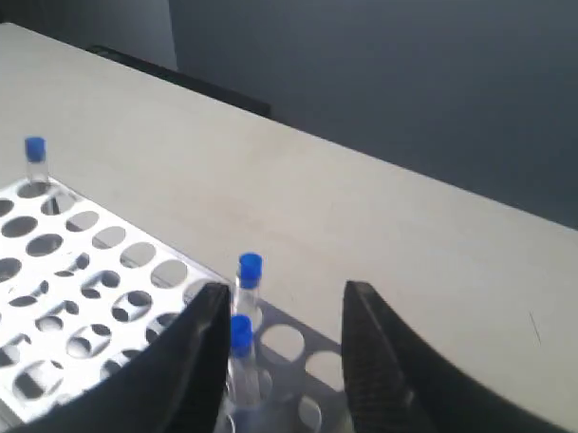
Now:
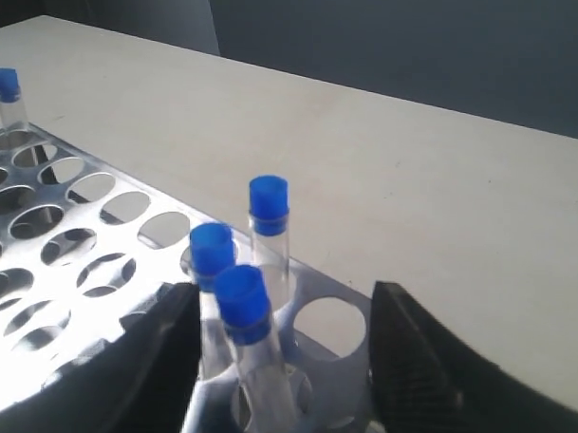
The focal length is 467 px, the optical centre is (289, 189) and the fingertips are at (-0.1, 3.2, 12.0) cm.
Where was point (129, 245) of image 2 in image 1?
[146, 284]
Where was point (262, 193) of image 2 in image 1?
[246, 265]
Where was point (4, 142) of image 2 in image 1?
[28, 192]
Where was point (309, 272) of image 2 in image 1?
[269, 307]
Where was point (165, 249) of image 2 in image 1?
[173, 288]
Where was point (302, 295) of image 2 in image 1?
[265, 321]
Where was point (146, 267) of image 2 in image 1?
[160, 301]
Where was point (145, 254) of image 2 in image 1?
[158, 291]
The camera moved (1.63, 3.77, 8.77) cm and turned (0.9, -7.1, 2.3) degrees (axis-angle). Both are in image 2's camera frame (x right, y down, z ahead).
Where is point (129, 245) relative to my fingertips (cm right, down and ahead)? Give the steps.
Match in image 1: (146, 284)
Lens distortion: small
With the camera's turn undone = (146, 284) rotated by (-0.9, 7.1, -2.3) degrees = (211, 293)
Disparity in x = 211 - 129 = 82 px
Pixels from centre = 211 - 289 = -78 px
Depth = (focal length * move right - pixels from centre * move ahead) / disparity = (467 * 1.63 - (-78) * 8.77) / 82 = (761.21 - (-684.06)) / 82 = 1445.27 / 82 = 17.6 cm
Right of the camera = (x - centre x) * depth / focal length = (129 - 289) * 17.6 / 467 = -6.0 cm
Down from the camera = (y - centre y) * depth / focal length = (245 - 189) * 17.6 / 467 = 2.1 cm
Offset = (right, down, depth) - fingertips = (-6.0, 2.1, 17.6) - (-0.1, 3.2, 12.0) = (-5.9, -1.1, 5.6) cm
Is that point where the fingertips would close? no
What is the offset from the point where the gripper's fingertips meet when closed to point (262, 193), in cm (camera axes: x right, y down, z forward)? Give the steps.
Match in image 1: (246, 265)
Lens distortion: small
With the camera's turn undone = (246, 265) rotated by (-0.9, 7.1, -2.3) degrees = (307, 273)
Disparity in y = 273 - 193 = 80 px
Pixels from centre = 273 - 189 = 84 px
Depth = (focal length * move down - pixels from centre * move ahead) / disparity = (467 * 3.77 - 84 * 8.77) / 80 = (1760.59 - 736.68) / 80 = 1023.91 / 80 = 12.8 cm
Right of the camera = (x - centre x) * depth / focal length = (262 - 289) * 12.8 / 467 = -0.7 cm
Down from the camera = (y - centre y) * depth / focal length = (193 - 189) * 12.8 / 467 = 0.1 cm
Offset = (right, down, depth) - fingertips = (-0.7, 0.1, 12.8) - (-0.1, 3.2, 12.0) = (-0.6, -3.1, 0.8) cm
Is that point where the fingertips would close? no
